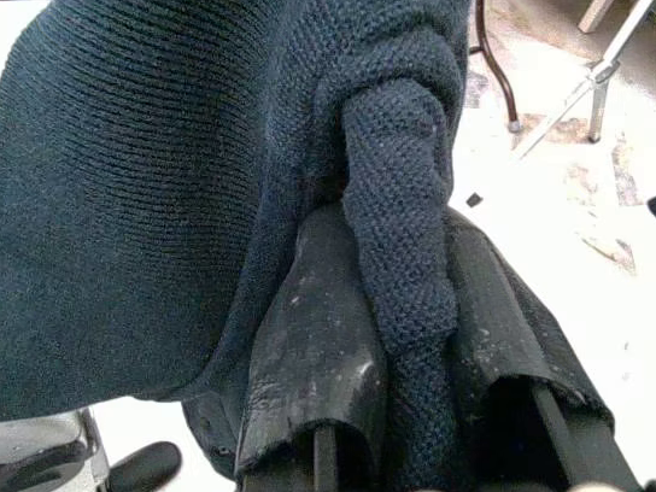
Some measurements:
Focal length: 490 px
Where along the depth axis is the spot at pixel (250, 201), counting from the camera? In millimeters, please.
98 mm
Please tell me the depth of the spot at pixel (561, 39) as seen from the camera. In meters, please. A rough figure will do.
1.27 m
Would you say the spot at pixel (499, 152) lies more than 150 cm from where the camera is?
No
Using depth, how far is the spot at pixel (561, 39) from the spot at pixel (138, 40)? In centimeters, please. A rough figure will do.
146 cm
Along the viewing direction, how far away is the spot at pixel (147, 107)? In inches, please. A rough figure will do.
3 in
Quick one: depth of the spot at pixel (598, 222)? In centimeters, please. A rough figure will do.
99 cm
